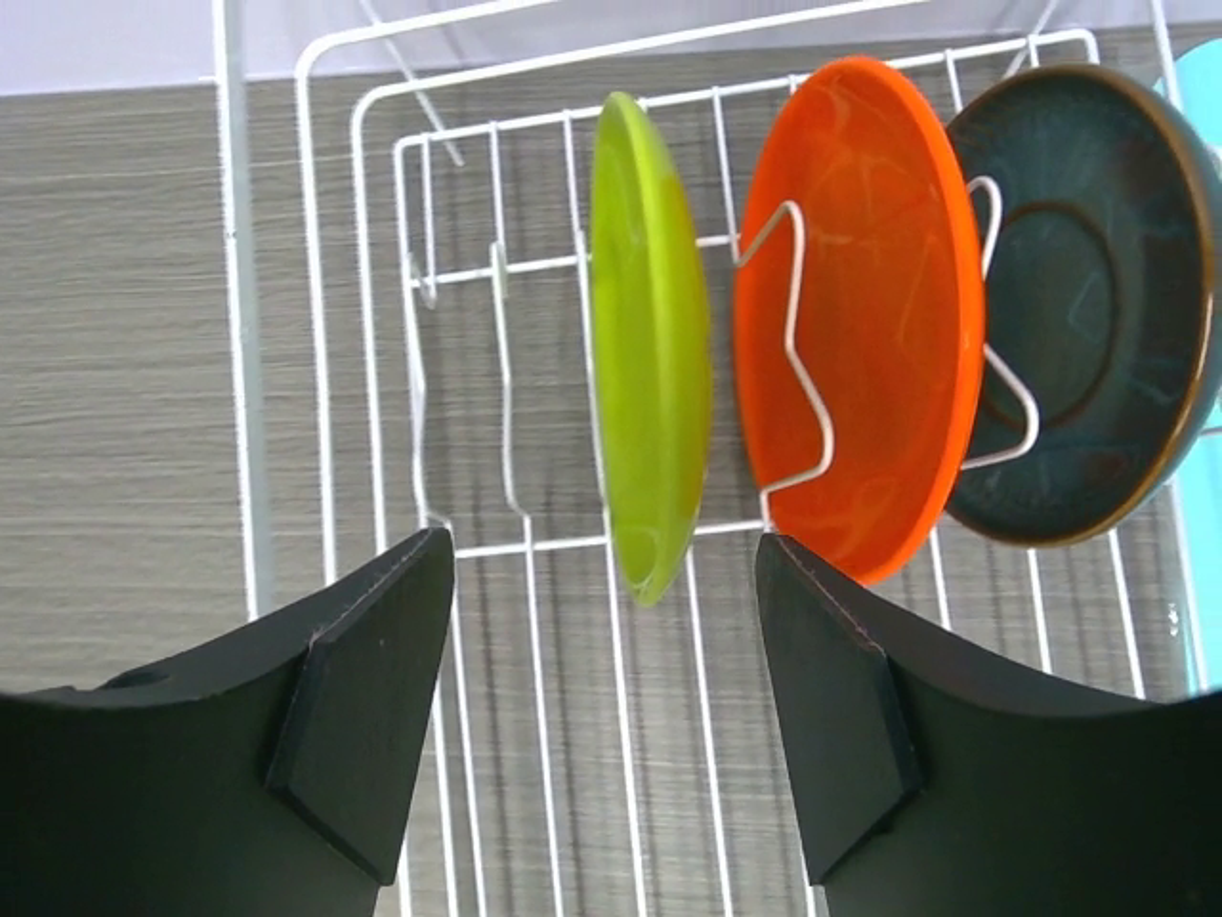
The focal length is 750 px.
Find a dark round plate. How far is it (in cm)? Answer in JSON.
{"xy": [1104, 272], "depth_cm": 19.9}
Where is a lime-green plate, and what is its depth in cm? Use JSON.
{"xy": [652, 295], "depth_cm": 16.1}
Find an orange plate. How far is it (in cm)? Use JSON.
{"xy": [860, 151], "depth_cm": 19.6}
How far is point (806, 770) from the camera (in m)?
0.111
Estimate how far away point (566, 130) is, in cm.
31.8
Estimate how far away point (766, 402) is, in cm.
27.2
